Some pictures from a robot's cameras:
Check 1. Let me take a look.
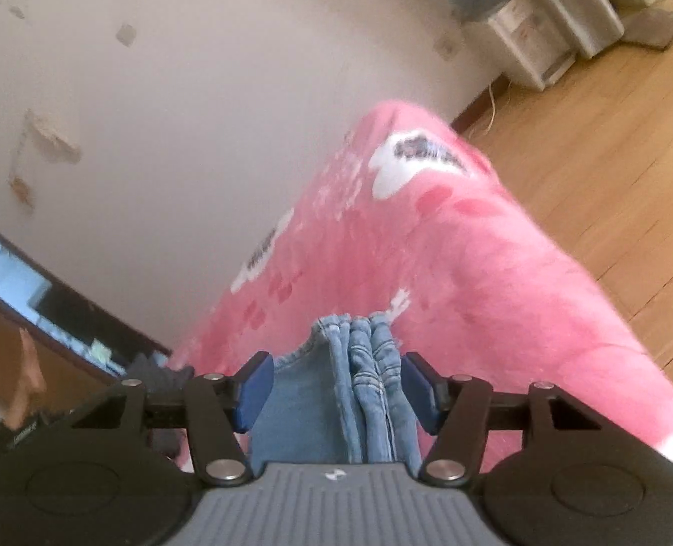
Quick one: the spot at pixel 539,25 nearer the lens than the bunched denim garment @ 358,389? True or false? False.
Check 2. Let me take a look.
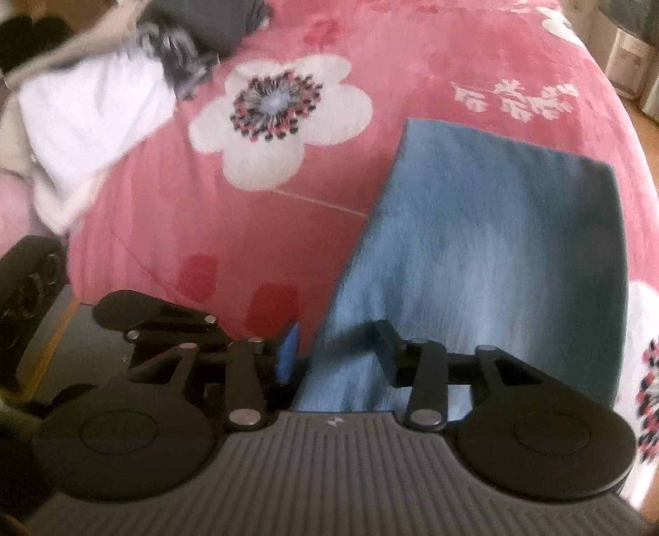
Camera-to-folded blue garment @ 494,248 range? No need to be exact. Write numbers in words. Six inches.
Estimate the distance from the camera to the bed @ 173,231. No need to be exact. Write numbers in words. Eleven inches.
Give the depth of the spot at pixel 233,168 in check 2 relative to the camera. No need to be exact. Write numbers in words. Eleven inches.
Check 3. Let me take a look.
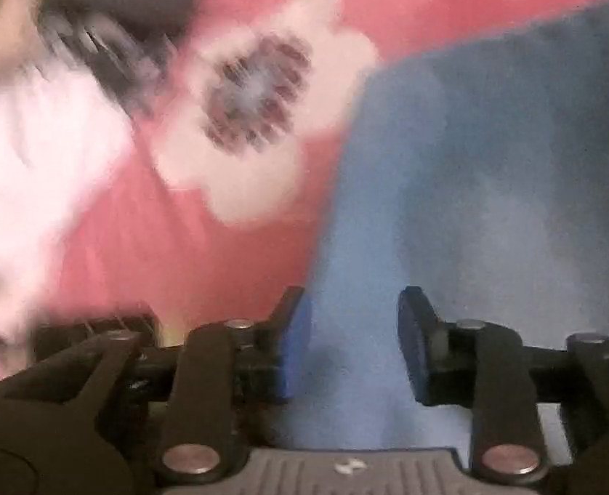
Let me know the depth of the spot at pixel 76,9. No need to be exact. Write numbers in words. Twenty inches.
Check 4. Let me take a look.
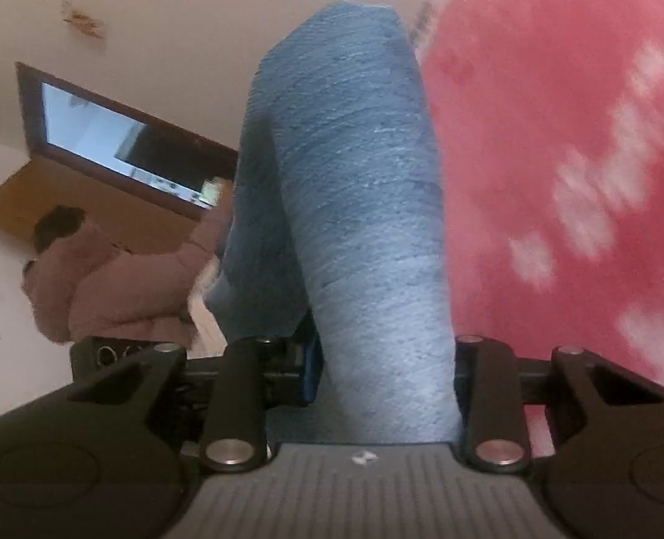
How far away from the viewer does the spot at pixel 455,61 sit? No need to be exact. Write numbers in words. Twenty-three inches.
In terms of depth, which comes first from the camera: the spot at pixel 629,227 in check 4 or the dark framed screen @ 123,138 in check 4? The spot at pixel 629,227 in check 4.
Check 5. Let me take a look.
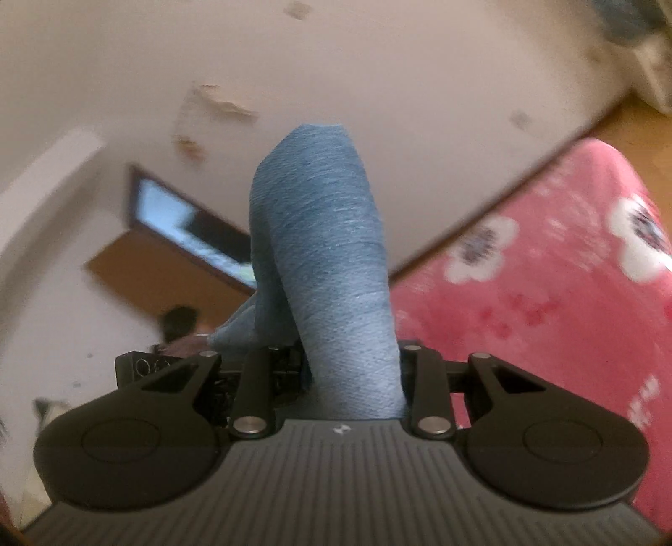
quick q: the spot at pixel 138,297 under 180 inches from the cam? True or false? True.
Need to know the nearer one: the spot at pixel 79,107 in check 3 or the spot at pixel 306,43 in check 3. The spot at pixel 306,43 in check 3.
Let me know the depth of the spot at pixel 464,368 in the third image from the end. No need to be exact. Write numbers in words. Four inches.
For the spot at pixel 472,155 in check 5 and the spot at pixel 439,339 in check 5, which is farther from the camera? The spot at pixel 472,155 in check 5.
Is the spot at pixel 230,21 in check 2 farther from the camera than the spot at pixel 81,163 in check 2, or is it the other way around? The spot at pixel 230,21 in check 2.
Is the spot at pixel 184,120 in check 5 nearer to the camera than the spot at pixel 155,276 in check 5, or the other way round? The spot at pixel 184,120 in check 5.
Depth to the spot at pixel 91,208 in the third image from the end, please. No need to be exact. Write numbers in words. Twenty inches.
